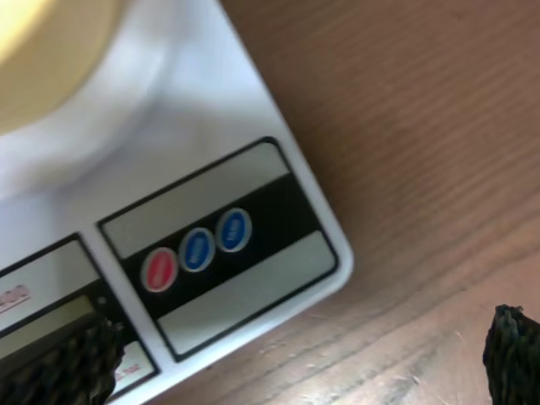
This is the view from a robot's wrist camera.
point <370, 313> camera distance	15.7 cm.
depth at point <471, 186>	16.3 cm.
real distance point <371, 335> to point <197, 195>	8.8 cm.
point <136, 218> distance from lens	13.8 cm.
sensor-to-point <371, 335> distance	15.6 cm.
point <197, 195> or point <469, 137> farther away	Point <469, 137>.
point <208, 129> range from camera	14.0 cm.
